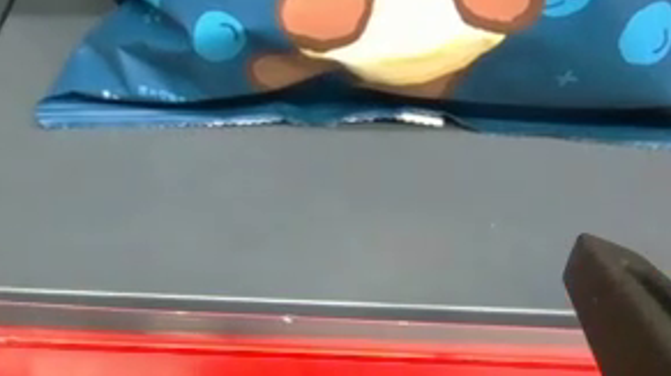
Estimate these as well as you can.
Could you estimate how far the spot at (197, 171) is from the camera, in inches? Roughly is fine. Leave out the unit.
9
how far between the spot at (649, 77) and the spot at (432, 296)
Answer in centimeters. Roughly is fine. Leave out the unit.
9
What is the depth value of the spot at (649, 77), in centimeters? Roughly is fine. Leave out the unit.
23
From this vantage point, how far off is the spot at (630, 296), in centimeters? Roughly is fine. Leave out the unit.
11
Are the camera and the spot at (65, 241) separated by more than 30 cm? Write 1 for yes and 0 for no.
0
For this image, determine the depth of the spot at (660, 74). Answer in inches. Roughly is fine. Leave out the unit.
9
